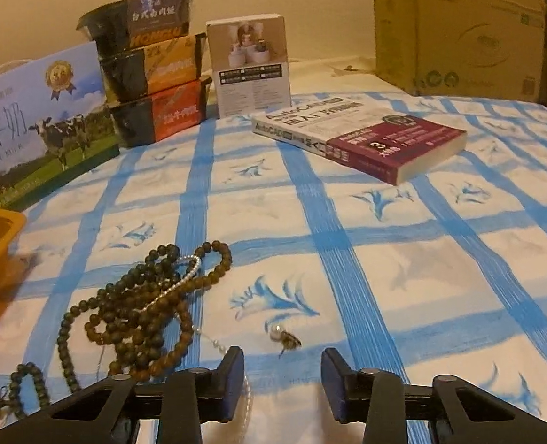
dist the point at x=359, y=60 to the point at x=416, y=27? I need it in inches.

18.3 inches.

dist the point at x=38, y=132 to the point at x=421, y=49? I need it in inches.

29.7 inches.

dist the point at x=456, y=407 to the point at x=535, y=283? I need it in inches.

8.6 inches.

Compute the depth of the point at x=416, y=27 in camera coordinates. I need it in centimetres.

64.3 centimetres.

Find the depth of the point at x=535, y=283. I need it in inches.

8.4 inches.

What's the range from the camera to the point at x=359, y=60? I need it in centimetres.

109.2 centimetres.

